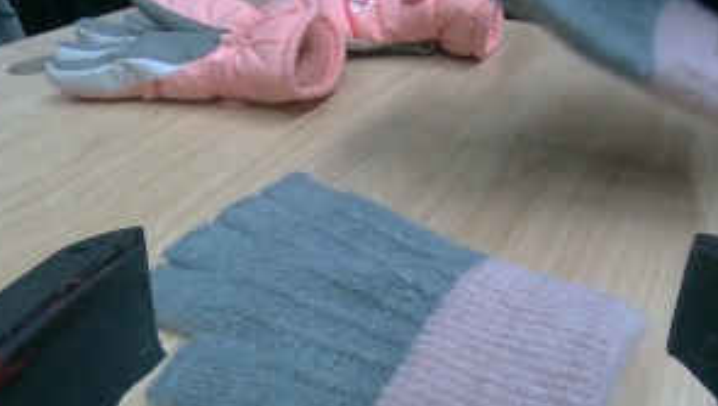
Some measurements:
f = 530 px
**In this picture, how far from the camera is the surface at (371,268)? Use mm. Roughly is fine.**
181

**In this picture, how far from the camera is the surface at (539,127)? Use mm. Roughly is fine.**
289

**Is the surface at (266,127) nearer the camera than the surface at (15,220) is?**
No

